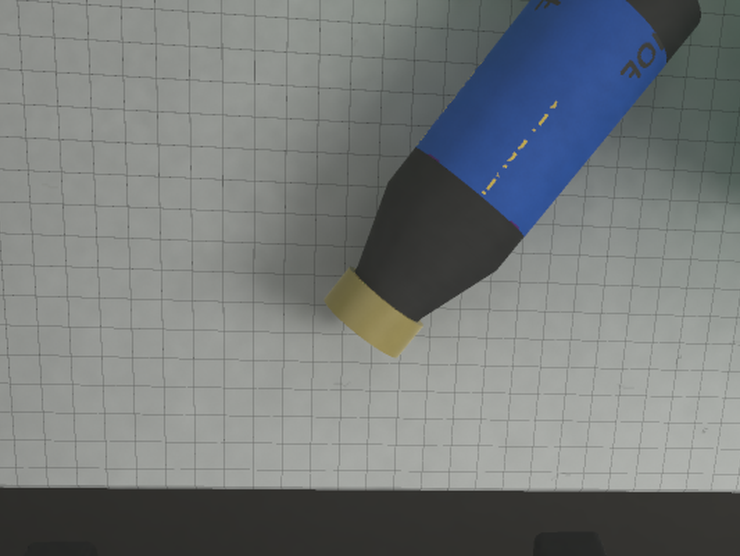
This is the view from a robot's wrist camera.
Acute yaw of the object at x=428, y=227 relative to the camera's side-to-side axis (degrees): 52°
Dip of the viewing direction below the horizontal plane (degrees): 80°
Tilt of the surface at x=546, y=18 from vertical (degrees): 41°
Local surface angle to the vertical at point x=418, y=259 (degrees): 70°
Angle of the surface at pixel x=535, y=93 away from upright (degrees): 72°
